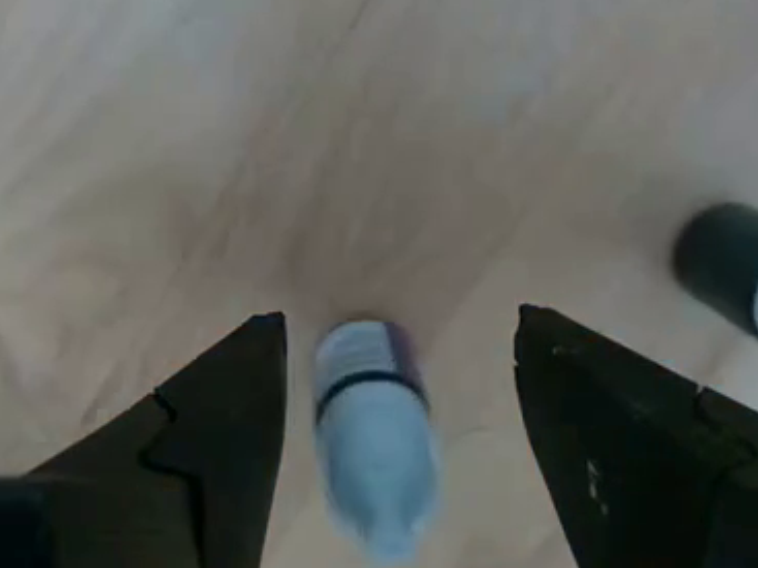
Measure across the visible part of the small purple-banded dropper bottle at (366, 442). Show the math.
True size ≈ 1.6 cm
Edges: (319, 454), (431, 427)
Apparent size = √((431 - 319)² + (454 - 427)²) = 115 px
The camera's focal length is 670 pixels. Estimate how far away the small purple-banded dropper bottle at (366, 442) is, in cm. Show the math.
Distance = focal length · true size / apparent size = 670 · 1.6 / 115 = 9.3 cm
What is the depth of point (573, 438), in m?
0.085
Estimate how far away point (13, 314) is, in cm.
12.5
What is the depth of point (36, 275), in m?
0.123
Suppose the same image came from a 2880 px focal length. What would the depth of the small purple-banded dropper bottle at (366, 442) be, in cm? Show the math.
Distance = focal length · true size / apparent size = 2880 · 1.6 / 115 = 40.1 cm
